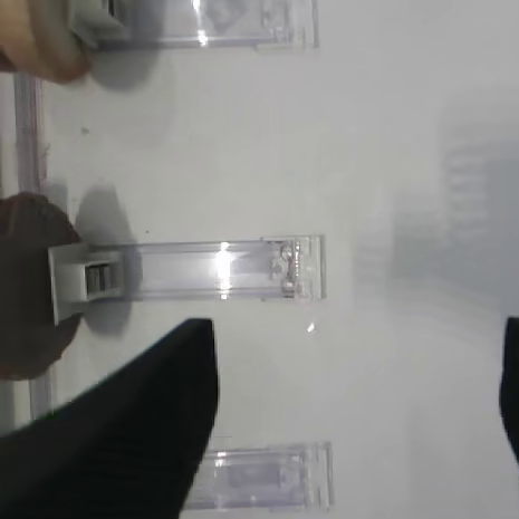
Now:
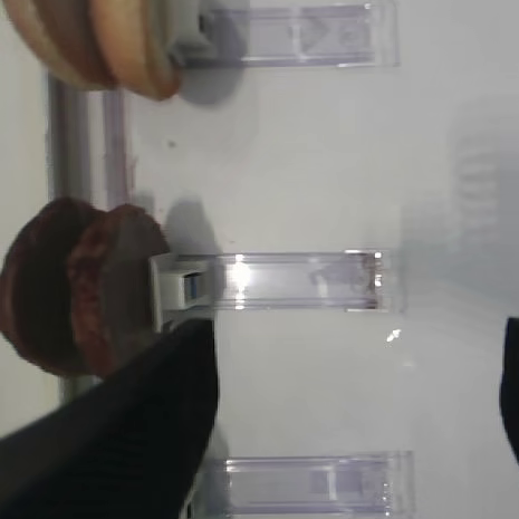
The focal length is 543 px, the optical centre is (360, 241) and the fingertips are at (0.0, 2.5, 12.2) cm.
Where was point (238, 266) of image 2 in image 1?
[153, 256]
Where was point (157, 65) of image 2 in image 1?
[53, 44]
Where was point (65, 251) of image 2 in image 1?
out of view
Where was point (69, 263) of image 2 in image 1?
out of view
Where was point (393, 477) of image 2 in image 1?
[311, 468]
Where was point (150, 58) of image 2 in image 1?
[39, 37]
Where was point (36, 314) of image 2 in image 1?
out of view
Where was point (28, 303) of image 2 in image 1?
out of view
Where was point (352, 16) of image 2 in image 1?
out of view
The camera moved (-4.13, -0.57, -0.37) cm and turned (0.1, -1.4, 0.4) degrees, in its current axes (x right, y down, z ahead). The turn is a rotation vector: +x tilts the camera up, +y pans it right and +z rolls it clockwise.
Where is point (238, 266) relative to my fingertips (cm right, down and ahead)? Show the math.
Same point in image 1: (153, 256)
Lens distortion: small
With the camera's turn undone = (153, 256) rotated by (-0.1, 1.4, -0.4) degrees = (168, 258)
Disparity in x = 168 - 238 = -70 px
Pixels from centre = 168 - 360 = -192 px
Depth = (focal length * move right - pixels from centre * move ahead) / disparity = (543 * (-4.13) - (-192) * (-0.37)) / (-70) = (-2242.59 - 71.04) / (-70) = -2313.63 / (-70) = 33.1 cm
Right of the camera = (x - centre x) * depth / focal length = (238 - 360) * 33.1 / 543 = -7.4 cm
Down from the camera = (y - centre y) * depth / focal length = (266 - 241) * 33.1 / 543 = 1.5 cm
Offset = (right, down, depth) - fingertips = (-7.4, 1.5, 33.1) - (0.0, 2.5, 12.2) = (-7.4, -1.0, 20.9) cm
Between the fingers? no
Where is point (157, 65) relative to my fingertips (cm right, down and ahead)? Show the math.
Same point in image 1: (53, 44)
Lens distortion: small
With the camera's turn undone = (53, 44) rotated by (-0.1, 1.4, -0.4) degrees = (69, 50)
Disparity in x = 69 - 157 = -88 px
Pixels from centre = 69 - 360 = -291 px
Depth = (focal length * move right - pixels from centre * move ahead) / disparity = (543 * (-4.13) - (-291) * (-0.37)) / (-88) = (-2242.59 - 107.67) / (-88) = -2350.26 / (-88) = 26.7 cm
Right of the camera = (x - centre x) * depth / focal length = (157 - 360) * 26.7 / 543 = -10.0 cm
Down from the camera = (y - centre y) * depth / focal length = (65 - 241) * 26.7 / 543 = -8.7 cm
Offset = (right, down, depth) - fingertips = (-10.0, -8.7, 26.7) - (0.0, 2.5, 12.2) = (-10.0, -11.2, 14.5) cm
Between the fingers? no
